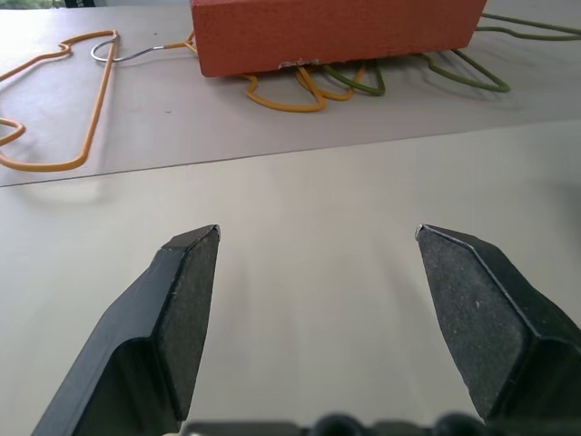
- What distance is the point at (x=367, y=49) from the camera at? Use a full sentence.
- The point at (x=367, y=49) sits 26.3 cm from the camera.
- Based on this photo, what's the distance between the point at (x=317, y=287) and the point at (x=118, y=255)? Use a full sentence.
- The Euclidean distance from the point at (x=317, y=287) to the point at (x=118, y=255) measures 8.1 cm.
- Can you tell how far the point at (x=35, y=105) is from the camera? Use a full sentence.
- Seen from the camera, the point at (x=35, y=105) lies at a depth of 23.1 cm.
